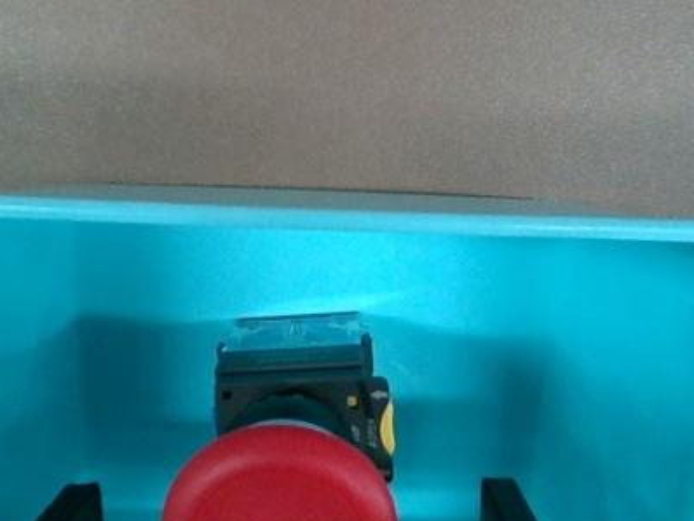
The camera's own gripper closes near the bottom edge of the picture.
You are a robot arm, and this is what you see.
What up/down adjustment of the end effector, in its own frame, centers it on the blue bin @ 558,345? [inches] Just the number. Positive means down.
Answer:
-1.4
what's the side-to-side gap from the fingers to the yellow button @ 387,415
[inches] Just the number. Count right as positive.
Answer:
0.8
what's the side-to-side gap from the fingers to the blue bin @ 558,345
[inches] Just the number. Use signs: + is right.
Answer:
2.7
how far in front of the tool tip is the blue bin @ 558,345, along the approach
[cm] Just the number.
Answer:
1.2
